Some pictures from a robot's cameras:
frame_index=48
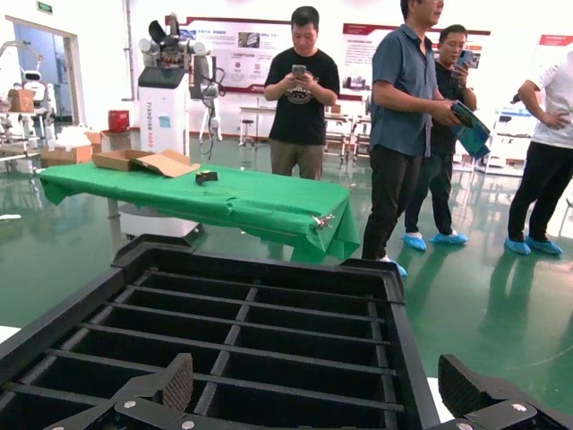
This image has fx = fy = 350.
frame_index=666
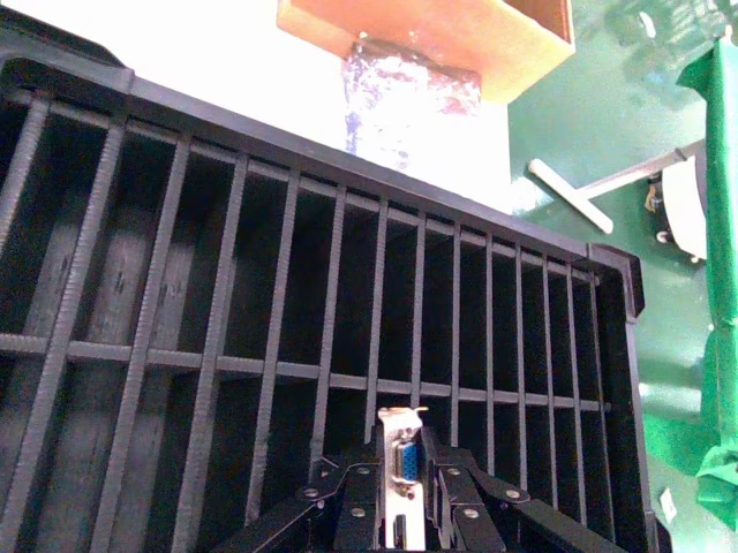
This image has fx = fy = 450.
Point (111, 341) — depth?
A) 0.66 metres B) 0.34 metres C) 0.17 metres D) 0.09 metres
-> B)
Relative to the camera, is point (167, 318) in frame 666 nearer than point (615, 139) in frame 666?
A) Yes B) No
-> A)
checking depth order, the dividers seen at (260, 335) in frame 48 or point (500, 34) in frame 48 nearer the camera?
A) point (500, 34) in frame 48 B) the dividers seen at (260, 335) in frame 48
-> B)
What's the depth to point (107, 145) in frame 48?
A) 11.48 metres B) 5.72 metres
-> B)
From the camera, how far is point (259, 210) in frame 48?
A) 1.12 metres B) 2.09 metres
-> A)
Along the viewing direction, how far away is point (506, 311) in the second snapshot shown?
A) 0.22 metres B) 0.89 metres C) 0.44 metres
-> C)
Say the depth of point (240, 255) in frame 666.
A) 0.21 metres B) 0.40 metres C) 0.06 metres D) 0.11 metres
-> B)
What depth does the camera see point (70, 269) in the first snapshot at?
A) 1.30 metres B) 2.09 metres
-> B)
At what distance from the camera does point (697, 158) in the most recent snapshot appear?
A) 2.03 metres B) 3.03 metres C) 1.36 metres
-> A)
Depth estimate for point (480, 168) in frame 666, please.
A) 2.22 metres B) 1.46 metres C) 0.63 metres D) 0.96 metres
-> C)
